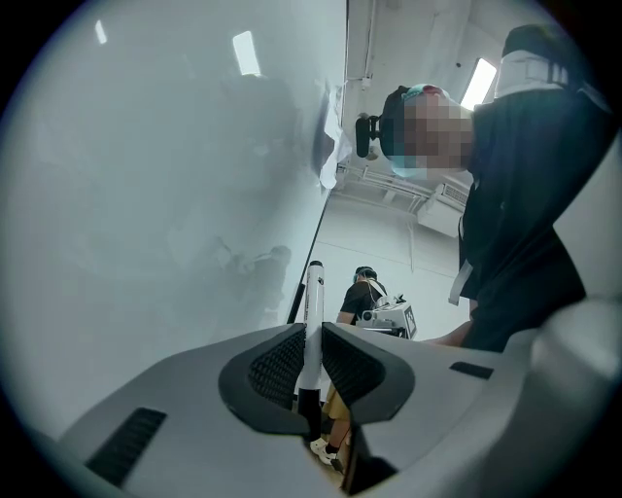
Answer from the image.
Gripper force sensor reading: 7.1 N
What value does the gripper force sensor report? 7.1 N
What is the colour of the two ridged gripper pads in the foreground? Black
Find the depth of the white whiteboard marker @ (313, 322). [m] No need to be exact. Maybe 0.11 metres.
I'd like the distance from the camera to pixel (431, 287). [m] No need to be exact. The camera is 1.79 metres from pixel (431, 287).
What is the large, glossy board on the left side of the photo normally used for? It is normally used for writing and drawing on with erasable markers.
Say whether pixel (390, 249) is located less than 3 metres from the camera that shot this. Yes.
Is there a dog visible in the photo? No, there is no dog visible in the photo.
